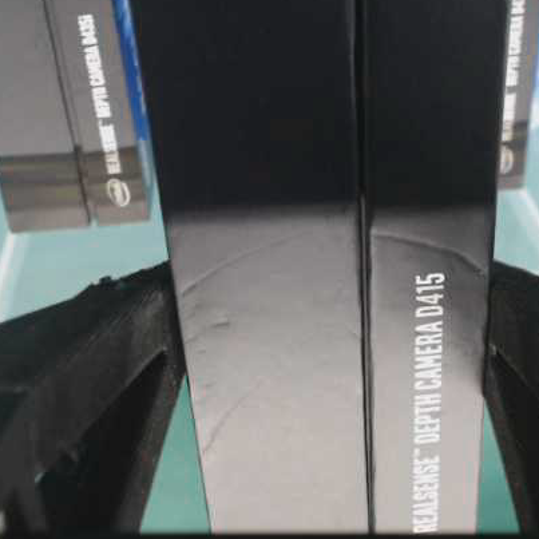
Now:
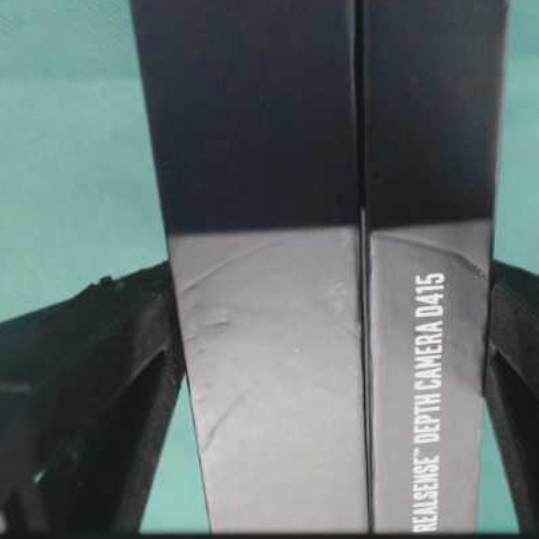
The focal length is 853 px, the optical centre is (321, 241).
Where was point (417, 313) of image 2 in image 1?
moved
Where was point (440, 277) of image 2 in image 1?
moved
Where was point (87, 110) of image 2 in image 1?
hidden
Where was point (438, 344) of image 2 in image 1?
moved
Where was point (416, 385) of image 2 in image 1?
moved
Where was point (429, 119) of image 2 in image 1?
moved
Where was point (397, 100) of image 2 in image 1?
moved
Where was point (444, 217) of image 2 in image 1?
moved
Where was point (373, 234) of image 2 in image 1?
moved
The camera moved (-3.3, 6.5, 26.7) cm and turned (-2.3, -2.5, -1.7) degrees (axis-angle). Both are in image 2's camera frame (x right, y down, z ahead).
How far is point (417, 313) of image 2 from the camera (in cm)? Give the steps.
In image 1: it moved, so can't triangulate
Depth by eye ≈ 14.1 cm
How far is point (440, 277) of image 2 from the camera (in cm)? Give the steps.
In image 1: it moved, so can't triangulate
Depth by eye ≈ 13.8 cm
